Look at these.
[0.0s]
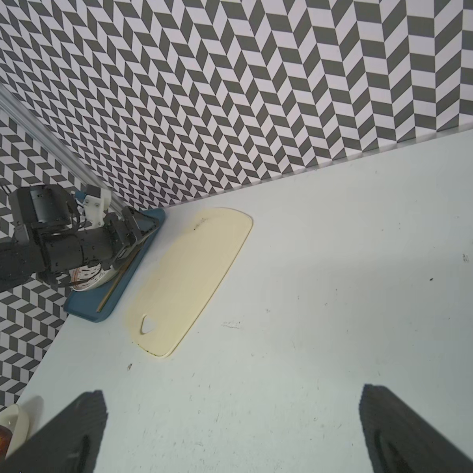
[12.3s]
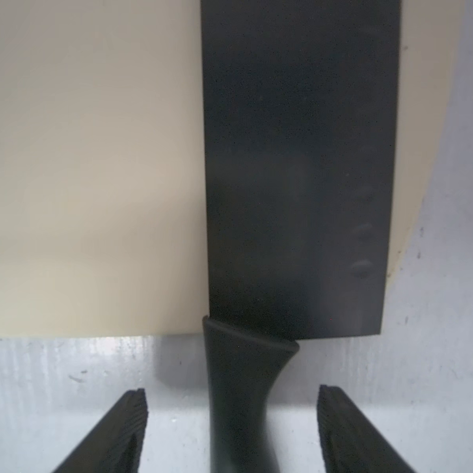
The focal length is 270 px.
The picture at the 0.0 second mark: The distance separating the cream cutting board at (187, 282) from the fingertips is 359 mm.
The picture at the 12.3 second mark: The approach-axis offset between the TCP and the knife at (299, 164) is 32 mm.
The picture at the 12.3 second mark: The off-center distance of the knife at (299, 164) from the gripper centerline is 29 mm to the right.
